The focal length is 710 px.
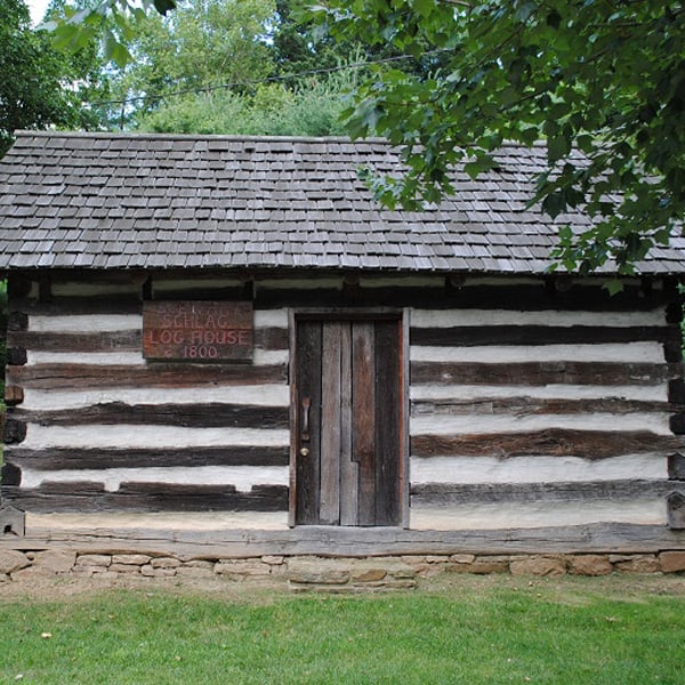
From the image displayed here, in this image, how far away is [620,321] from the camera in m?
7.15

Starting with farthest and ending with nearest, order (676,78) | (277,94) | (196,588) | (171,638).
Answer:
(277,94)
(196,588)
(171,638)
(676,78)

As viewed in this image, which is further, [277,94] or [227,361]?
[277,94]

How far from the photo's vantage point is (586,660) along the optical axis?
479cm

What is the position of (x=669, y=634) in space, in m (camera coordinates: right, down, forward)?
(2.45, 2.18, 5.32)

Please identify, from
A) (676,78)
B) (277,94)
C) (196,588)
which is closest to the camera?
(676,78)

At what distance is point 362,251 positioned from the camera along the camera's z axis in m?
6.61

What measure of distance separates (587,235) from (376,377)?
2956mm

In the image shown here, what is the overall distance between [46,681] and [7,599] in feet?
6.49

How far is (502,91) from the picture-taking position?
11.5ft

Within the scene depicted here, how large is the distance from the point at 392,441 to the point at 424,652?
7.91 feet

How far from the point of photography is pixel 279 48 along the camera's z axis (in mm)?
28594

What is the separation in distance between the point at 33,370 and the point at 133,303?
1131mm

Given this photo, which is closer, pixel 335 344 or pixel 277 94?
pixel 335 344

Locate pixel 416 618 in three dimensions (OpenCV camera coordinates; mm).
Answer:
(579, 2169, 5602)

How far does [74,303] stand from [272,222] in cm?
207

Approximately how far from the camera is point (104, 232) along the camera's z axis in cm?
679

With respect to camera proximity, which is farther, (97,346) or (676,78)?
(97,346)

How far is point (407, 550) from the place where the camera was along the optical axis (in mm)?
6770

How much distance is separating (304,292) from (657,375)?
3614 millimetres

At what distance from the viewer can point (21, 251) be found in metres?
6.46

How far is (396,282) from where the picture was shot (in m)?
6.98

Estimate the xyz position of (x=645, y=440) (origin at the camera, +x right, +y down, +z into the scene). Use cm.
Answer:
(300, 97, 705)
